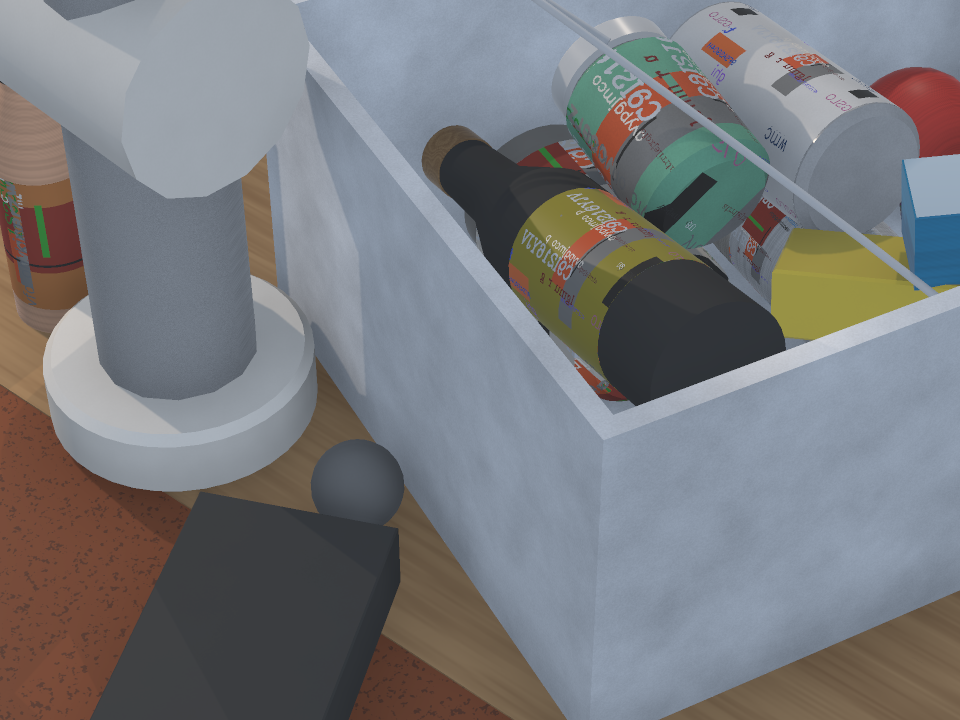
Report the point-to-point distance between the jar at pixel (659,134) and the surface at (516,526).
Roughly 177 mm.
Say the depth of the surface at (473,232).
It's 1037 mm away.
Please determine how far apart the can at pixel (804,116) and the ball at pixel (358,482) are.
About 245 mm apart.
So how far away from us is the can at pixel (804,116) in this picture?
I'd estimate 942 mm.
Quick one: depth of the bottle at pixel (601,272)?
859 mm or so.
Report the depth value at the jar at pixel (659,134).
I'd say 911 mm.
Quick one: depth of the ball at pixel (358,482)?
Its depth is about 922 mm.
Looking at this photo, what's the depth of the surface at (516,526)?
Its depth is about 855 mm.
